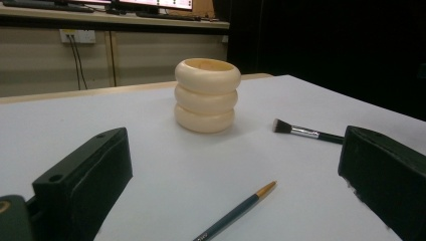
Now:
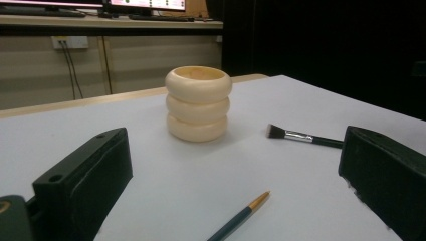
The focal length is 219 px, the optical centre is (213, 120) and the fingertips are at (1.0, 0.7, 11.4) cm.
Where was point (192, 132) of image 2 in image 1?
[200, 122]
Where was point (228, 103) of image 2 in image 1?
[236, 96]
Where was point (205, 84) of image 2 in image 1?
[214, 75]
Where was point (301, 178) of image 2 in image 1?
[307, 171]
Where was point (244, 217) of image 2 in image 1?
[252, 204]
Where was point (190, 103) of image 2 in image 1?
[199, 94]
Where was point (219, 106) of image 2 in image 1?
[227, 98]
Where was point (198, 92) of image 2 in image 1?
[207, 83]
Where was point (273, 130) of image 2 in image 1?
[280, 124]
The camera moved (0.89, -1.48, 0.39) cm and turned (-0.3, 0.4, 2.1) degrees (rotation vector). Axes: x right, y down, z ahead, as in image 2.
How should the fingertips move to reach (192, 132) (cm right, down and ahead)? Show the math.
In image 1: (200, 122)
Lens distortion: small, but the parallax is too slight for a reliable depth
Depth ≈ 32.6 cm
Right of the camera = (x − centre x) × depth ÷ focal length = (192 − 213) × 32.6 ÷ 219 = -3.1 cm
Down from the camera = (y − centre y) × depth ÷ focal length = (132 − 120) × 32.6 ÷ 219 = 1.8 cm
From the fingertips = (right, down, depth) − fingertips = (-3.1, 1.8, 32.6) − (1.0, 0.7, 11.4) = (-4.1, 1.1, 21.2) cm
Between the fingers? no
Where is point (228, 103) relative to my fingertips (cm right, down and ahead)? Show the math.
In image 1: (236, 96)
Lens distortion: small
Without the rotation = (236, 96) rotated by (0.3, -0.4, -2.1) degrees = (234, 94)
Parallax in y = 94 − 103 = -9 px, too small to triangulate
Depth ≈ 33.9 cm
Right of the camera = (x − centre x) × depth ÷ focal length = (228 − 213) × 33.9 ÷ 219 = 2.3 cm
Down from the camera = (y − centre y) × depth ÷ focal length = (103 − 120) × 33.9 ÷ 219 = -2.6 cm
From the fingertips = (right, down, depth) − fingertips = (2.3, -2.6, 33.9) − (1.0, 0.7, 11.4) = (1.3, -3.3, 22.5) cm
Between the fingers? no
